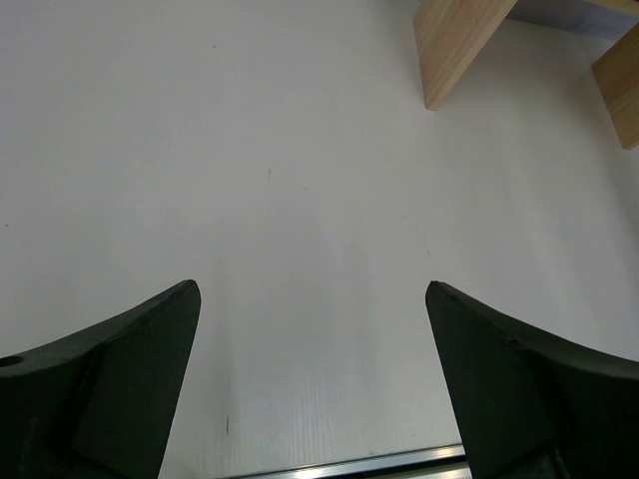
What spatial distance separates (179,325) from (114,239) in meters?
0.313

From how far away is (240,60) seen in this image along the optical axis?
528 mm

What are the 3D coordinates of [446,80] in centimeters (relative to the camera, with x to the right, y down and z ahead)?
(17.5, -22.7, 53.9)

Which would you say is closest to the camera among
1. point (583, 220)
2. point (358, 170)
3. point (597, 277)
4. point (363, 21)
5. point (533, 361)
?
point (533, 361)

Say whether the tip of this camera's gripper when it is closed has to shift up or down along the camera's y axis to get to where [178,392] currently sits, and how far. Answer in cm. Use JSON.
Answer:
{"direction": "down", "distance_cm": 3.0}

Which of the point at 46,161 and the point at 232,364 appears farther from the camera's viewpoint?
the point at 46,161

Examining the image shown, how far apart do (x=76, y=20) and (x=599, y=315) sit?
780 millimetres

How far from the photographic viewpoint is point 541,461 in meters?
0.077

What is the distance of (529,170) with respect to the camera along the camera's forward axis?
1.939ft

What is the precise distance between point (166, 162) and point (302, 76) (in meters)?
0.232

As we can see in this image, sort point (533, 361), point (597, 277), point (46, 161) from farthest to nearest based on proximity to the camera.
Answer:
point (597, 277) > point (46, 161) > point (533, 361)

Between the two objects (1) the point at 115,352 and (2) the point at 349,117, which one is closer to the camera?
(1) the point at 115,352

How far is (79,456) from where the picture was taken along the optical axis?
7.5cm

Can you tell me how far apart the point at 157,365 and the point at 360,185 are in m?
0.415

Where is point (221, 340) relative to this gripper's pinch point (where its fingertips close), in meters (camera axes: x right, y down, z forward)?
(-0.096, 0.076, 0.232)

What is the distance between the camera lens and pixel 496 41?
27.75 inches

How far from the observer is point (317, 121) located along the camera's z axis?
0.520 meters

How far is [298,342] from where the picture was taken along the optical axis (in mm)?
400

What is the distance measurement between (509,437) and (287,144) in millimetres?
447

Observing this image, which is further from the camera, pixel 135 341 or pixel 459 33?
pixel 459 33

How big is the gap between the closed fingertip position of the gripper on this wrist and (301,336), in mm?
266

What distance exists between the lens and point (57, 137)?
41.9cm

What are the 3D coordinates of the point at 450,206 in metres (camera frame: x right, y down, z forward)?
(0.174, -0.050, 0.523)

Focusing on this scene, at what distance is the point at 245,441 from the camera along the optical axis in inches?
13.89

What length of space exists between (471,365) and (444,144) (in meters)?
0.509

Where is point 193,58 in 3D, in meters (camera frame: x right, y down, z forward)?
(-0.168, -0.244, 0.509)

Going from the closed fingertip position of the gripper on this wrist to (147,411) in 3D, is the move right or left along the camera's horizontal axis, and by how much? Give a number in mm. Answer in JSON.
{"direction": "left", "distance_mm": 45}
